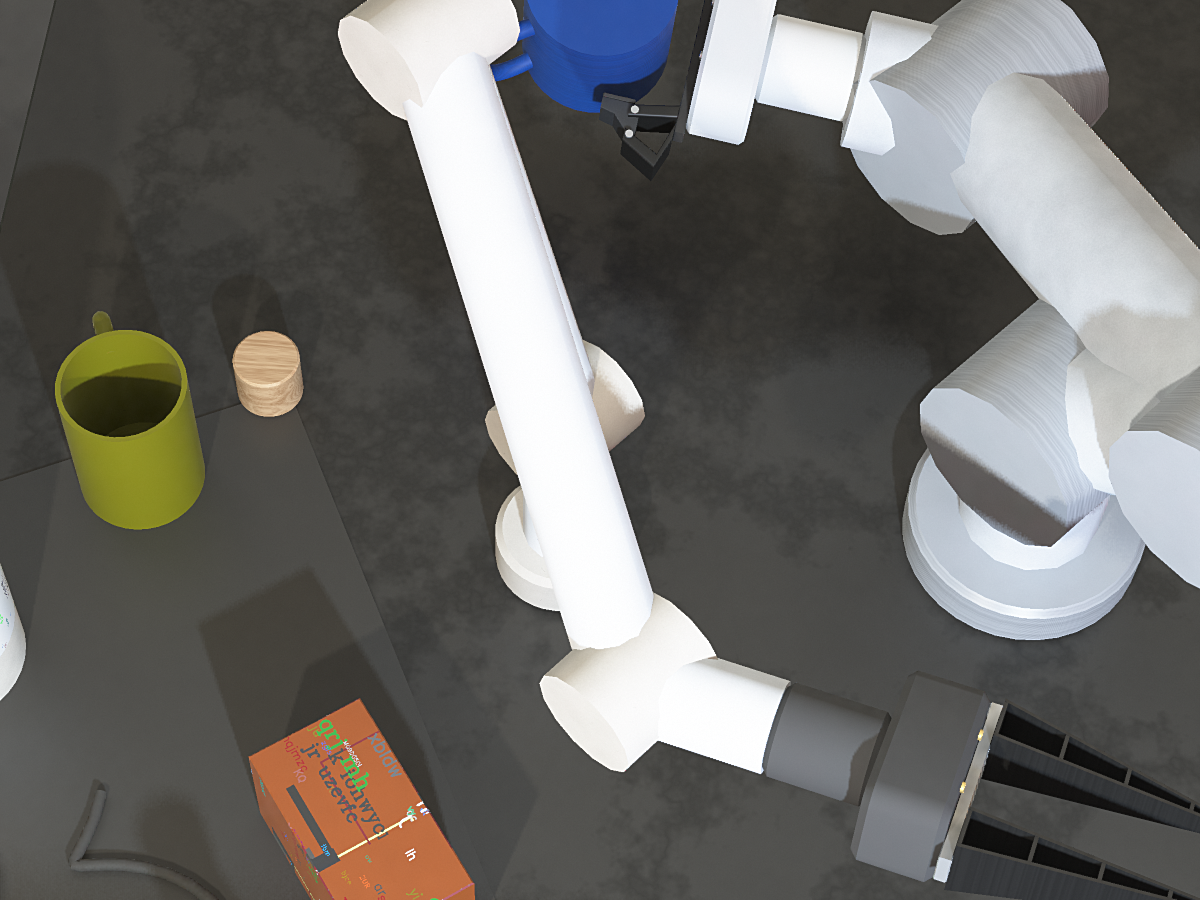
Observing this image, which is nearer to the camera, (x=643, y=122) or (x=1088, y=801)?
(x=1088, y=801)

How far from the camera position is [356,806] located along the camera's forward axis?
139.8cm

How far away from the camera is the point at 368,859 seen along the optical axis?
1.38m

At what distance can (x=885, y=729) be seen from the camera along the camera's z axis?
121.2 cm

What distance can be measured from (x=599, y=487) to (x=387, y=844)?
0.870 feet

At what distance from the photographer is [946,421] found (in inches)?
56.58

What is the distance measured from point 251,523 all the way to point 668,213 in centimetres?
33.2

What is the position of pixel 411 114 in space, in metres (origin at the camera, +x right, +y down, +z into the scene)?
(-0.087, -0.154, 1.246)

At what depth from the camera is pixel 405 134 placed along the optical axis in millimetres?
1713

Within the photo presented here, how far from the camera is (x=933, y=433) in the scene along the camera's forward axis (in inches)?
57.34

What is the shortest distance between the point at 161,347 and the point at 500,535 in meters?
0.22

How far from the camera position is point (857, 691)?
1526mm

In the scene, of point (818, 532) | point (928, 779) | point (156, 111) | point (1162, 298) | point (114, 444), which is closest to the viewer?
point (928, 779)

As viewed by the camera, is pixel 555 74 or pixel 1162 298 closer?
pixel 1162 298

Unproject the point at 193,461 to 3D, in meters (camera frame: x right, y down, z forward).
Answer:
(-0.232, 0.007, 1.545)

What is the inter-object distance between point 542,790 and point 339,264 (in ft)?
1.21

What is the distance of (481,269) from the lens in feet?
4.05

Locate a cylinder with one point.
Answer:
(268, 373)
